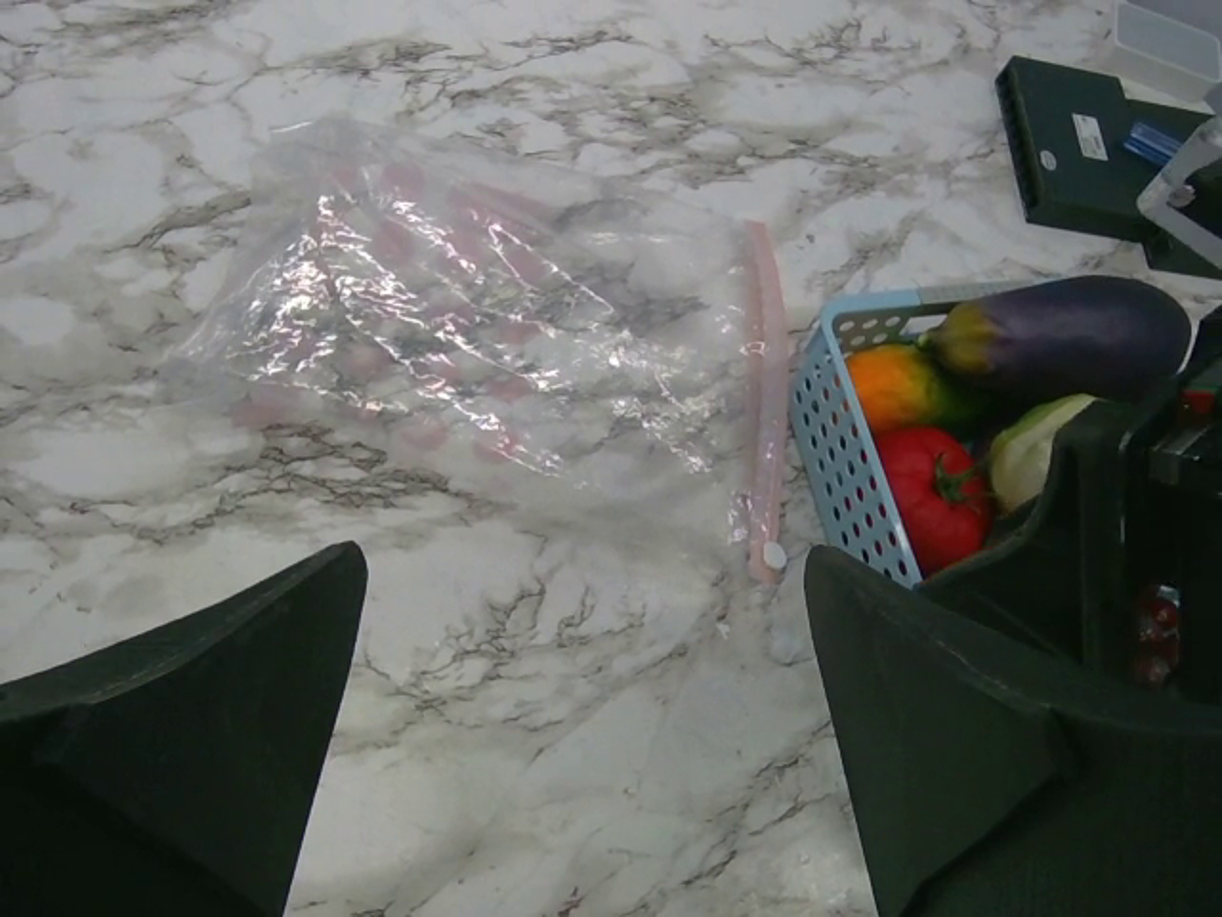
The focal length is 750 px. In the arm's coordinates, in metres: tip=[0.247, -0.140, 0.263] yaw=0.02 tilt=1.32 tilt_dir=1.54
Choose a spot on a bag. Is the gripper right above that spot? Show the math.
Bag: at (554, 339)
Where the gripper would land: (515, 719)
Offset right in the image ≈ 0.011 m
Offset up in the image ≈ 0.223 m
Image right, in the arm's axes = (cos(yaw), sin(yaw)) = (cos(0.02), sin(0.02)) = (1.000, 0.020)
Image up, in the arm's axes = (-sin(yaw), cos(yaw)) = (-0.020, 1.000)
Move = offset right × image right + offset up × image up = 0.011 × (1.000, 0.020) + 0.223 × (-0.020, 1.000) = (0.007, 0.223) m
New position = tip + move = (0.247, -0.140) + (0.007, 0.223) = (0.254, 0.083) m
Distance to move = √(0.007² + 0.223²) = 0.223 m
Lined up (within 0.02 m)? 0.223 ≥ 0.02, so no
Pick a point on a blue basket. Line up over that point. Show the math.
Blue basket: at (854, 501)
Where the gripper would land: (515, 719)
Offset right in the image ≈ 0.169 m
Offset up in the image ≈ 0.106 m
Image right, in the arm's axes = (cos(yaw), sin(yaw)) = (cos(0.02), sin(0.02)) = (1.000, 0.020)
Image up, in the arm's axes = (-sin(yaw), cos(yaw)) = (-0.020, 1.000)
Move = offset right × image right + offset up × image up = 0.169 × (1.000, 0.020) + 0.106 × (-0.020, 1.000) = (0.167, 0.109) m
New position = tip + move = (0.247, -0.140) + (0.167, 0.109) = (0.414, -0.031) m
Distance to move = √(0.167² + 0.109²) = 0.199 m
Already lined up (within 0.02 m)? 0.199 ≥ 0.02, so no
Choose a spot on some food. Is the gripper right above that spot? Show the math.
Food: at (940, 491)
Where the gripper would land: (515, 719)
Offset right in the image ≈ 0.207 m
Offset up in the image ≈ 0.107 m
Image right, in the arm's axes = (cos(yaw), sin(yaw)) = (cos(0.02), sin(0.02)) = (1.000, 0.020)
Image up, in the arm's axes = (-sin(yaw), cos(yaw)) = (-0.020, 1.000)
Move = offset right × image right + offset up × image up = 0.207 × (1.000, 0.020) + 0.107 × (-0.020, 1.000) = (0.205, 0.111) m
New position = tip + move = (0.247, -0.140) + (0.205, 0.111) = (0.452, -0.029) m
Distance to move = √(0.205² + 0.111²) = 0.233 m
Lined up (within 0.02 m)? 0.233 ≥ 0.02, so no
